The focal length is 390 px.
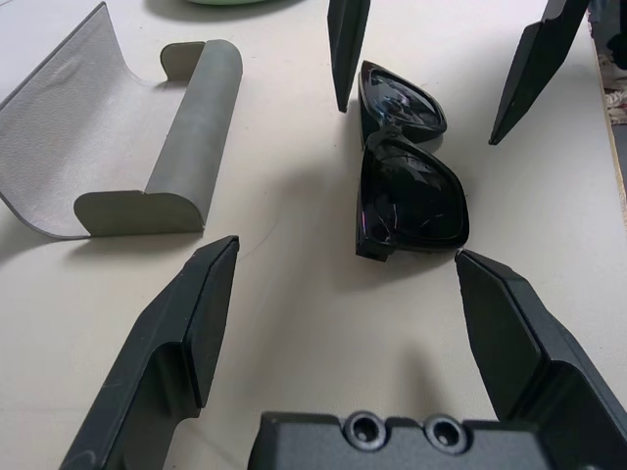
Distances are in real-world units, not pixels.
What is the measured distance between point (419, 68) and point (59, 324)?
0.27 m

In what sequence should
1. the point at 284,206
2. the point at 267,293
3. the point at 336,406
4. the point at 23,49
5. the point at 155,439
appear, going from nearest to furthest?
the point at 155,439 < the point at 336,406 < the point at 267,293 < the point at 284,206 < the point at 23,49

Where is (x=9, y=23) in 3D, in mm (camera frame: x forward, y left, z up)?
(387, 307, 217)

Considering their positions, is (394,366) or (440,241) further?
(440,241)

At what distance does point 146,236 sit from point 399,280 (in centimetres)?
12.3

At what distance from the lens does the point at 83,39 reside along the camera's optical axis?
0.23m

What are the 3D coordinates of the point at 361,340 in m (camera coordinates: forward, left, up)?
(0.149, -0.019, -0.040)

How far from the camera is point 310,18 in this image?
0.35 meters

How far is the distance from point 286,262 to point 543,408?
11.4 centimetres

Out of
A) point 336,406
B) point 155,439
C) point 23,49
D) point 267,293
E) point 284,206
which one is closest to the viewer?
point 155,439

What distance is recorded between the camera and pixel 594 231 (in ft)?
0.58

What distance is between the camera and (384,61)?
290 millimetres

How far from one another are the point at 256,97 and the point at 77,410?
0.21m

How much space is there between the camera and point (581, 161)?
20.7 cm

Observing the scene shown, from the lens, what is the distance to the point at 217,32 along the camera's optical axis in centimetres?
34.3

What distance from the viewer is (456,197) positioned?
0.18 meters

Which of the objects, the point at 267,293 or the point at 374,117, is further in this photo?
the point at 374,117

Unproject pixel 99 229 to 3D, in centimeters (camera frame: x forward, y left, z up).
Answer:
(18.5, 10.4, 0.4)

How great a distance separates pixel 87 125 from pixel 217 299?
0.619ft

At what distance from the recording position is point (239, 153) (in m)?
0.23

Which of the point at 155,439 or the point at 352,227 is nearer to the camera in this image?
the point at 155,439

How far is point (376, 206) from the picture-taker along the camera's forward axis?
0.16m

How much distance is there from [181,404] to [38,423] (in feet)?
0.29
